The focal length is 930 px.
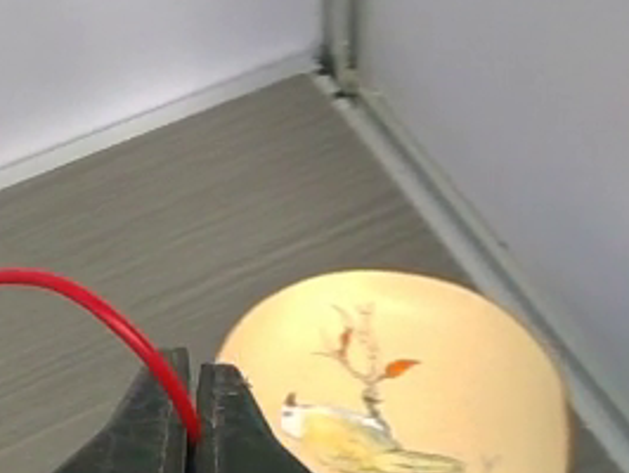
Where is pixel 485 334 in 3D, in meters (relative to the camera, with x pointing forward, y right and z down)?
(0.536, 0.096, 0.056)

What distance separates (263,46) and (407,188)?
0.558 ft

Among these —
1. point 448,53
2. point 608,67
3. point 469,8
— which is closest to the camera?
point 608,67

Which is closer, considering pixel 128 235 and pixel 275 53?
pixel 128 235

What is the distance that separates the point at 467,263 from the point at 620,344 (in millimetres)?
107

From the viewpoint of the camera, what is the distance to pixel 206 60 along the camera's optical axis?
698 millimetres

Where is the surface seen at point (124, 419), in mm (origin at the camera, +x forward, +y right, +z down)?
(111, -23, 23)

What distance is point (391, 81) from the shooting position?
0.705 meters

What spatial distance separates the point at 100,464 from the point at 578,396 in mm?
505

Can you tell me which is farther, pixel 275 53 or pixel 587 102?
pixel 275 53

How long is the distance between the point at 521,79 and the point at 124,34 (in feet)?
0.892

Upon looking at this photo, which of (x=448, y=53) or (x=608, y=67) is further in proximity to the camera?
(x=448, y=53)

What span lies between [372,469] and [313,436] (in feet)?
0.121

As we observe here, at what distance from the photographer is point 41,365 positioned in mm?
549

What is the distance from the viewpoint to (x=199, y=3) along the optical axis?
25.93 inches

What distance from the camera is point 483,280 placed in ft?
2.035

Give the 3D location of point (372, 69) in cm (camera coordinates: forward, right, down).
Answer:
(72.4, 4.3, -12.7)

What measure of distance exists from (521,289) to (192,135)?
0.251 meters

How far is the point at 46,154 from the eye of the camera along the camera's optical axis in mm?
663

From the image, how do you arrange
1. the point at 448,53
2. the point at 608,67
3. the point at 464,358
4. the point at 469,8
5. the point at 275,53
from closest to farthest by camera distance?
the point at 608,67 < the point at 464,358 < the point at 469,8 < the point at 448,53 < the point at 275,53

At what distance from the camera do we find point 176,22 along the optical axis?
65.9 cm

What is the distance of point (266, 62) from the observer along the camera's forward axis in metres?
0.723

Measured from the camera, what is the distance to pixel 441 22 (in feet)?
2.013
